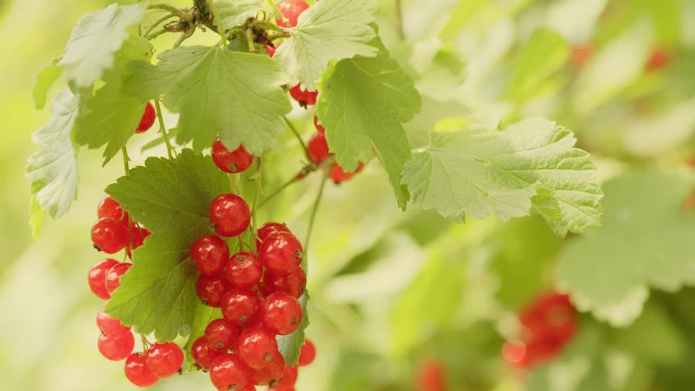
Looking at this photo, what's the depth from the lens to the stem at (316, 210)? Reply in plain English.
Measured from the camera, the stem at (316, 210) is 9.8 in away.
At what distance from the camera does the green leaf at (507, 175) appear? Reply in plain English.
Relative to the camera, the green leaf at (507, 175) sits at a depth of 8.8 in.
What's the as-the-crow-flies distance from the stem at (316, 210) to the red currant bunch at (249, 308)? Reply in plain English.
The real-world distance between the stem at (316, 210) and the red currant bunch at (249, 308) is approximately 1.8 in.
